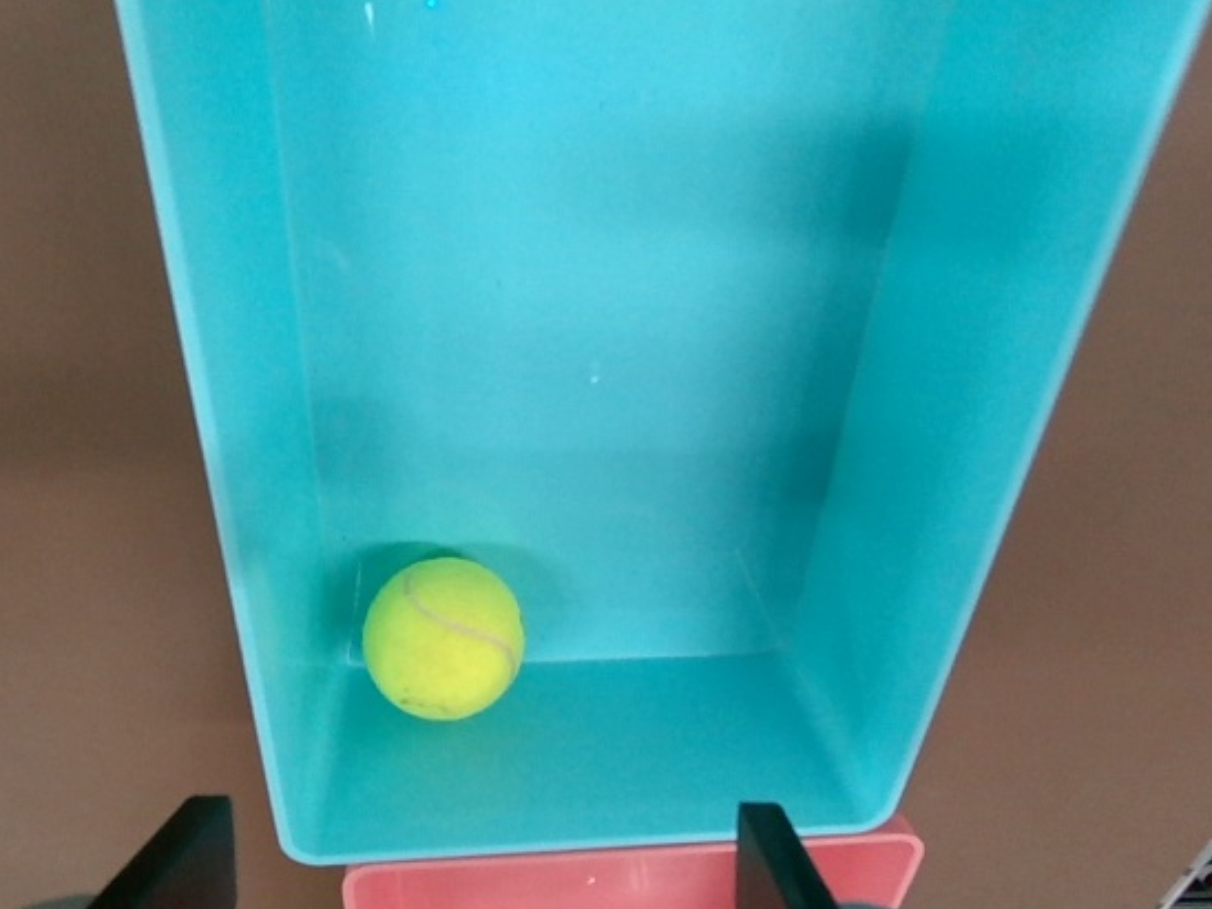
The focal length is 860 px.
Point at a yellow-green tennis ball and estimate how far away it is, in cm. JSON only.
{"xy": [443, 633], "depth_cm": 32.1}
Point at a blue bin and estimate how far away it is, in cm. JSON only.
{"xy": [664, 297], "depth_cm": 31.9}
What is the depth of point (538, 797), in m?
0.345
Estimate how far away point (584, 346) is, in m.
0.326
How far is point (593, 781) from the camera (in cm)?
35.3
